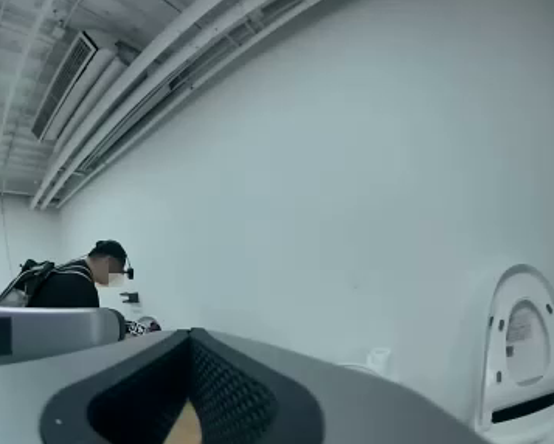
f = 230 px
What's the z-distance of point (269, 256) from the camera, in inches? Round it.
51in
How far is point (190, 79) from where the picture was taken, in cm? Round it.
145cm
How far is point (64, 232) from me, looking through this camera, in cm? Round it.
260cm
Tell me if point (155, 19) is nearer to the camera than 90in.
yes
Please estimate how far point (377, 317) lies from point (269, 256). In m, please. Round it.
0.60m
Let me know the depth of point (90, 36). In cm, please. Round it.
91cm
